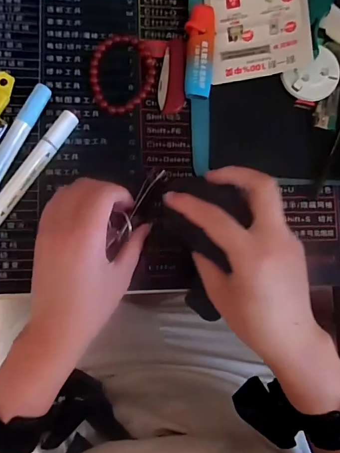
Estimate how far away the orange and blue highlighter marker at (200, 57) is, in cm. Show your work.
Edge pixels: (200, 3), (199, 98)
Actual size parallel to the image plane ≈ 8.7 cm
Size in the image = √((200 - 199)² + (98 - 3)²) = 95 px
Focal length ≈ 390 px
Distance = focal length × actual size / size in the image = 390 × 8.7 / 95 = 35.7 cm
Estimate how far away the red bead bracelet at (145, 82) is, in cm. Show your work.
Edge pixels: (121, 35), (121, 115)
Actual size parallel to the image plane ≈ 7.1 cm
Size in the image = 115 - 35 = 80 px
Distance = focal length × actual size / size in the image = 390 × 7.1 / 80 = 34.6 cm
